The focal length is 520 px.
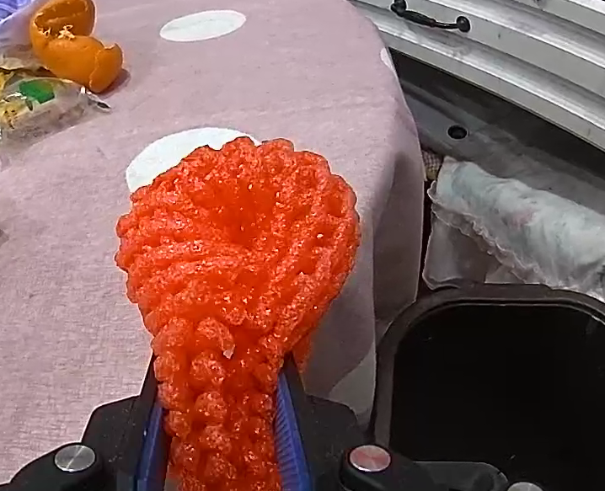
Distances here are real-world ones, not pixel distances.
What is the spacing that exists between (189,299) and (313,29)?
30.3 centimetres

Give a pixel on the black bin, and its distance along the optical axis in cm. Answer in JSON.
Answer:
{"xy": [519, 408], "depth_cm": 46.5}

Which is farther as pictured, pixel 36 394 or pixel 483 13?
pixel 483 13

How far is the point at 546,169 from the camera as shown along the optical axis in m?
0.614

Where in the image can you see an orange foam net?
(237, 257)

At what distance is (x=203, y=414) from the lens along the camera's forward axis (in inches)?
3.77

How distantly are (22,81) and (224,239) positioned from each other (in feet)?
0.816

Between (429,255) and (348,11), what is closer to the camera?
(348,11)

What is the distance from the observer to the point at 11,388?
0.159m

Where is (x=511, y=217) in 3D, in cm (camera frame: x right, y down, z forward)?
(24.8, -3.1, 57.5)

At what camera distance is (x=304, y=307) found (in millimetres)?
117

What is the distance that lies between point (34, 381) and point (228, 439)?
4.07 inches

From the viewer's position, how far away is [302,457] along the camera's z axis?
8.1cm

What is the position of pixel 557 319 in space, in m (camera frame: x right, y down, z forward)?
(0.206, 0.059, 0.376)

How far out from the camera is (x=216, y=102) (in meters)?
0.289

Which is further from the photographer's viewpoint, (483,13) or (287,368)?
(483,13)

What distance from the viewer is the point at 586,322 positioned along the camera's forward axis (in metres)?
0.364

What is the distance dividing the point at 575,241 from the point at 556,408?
0.603 ft

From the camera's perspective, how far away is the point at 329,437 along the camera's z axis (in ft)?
0.286
